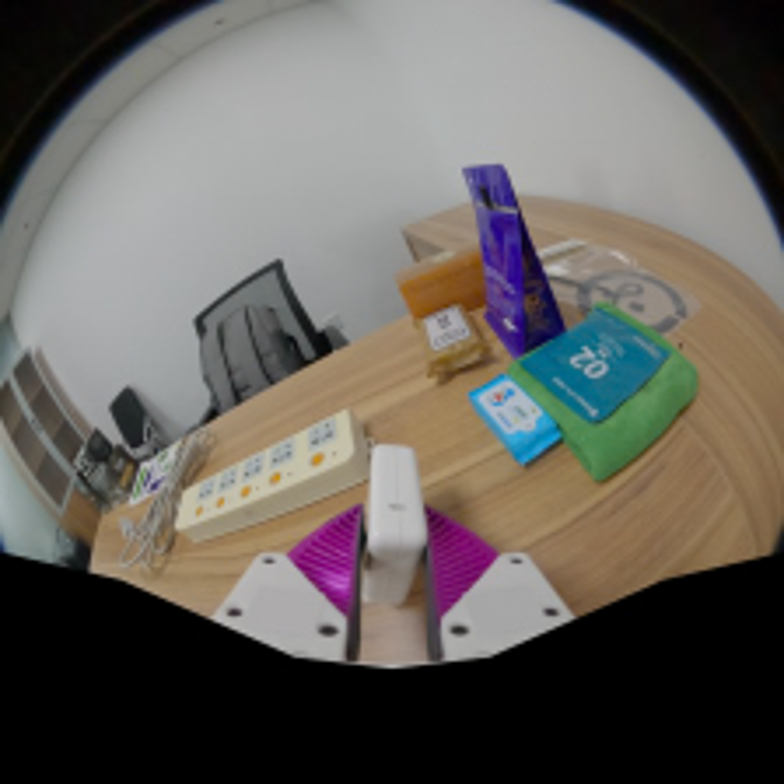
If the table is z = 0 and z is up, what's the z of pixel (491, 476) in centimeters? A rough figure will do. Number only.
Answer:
0
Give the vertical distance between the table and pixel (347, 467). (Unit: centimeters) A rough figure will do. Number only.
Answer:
3
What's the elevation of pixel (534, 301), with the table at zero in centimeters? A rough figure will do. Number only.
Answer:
6
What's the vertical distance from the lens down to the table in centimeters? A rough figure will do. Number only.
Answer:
21
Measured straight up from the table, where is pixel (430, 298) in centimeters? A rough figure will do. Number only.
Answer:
4
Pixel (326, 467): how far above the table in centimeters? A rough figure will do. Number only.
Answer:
3
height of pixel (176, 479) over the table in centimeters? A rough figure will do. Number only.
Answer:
3
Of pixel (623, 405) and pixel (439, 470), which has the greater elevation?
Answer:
pixel (623, 405)
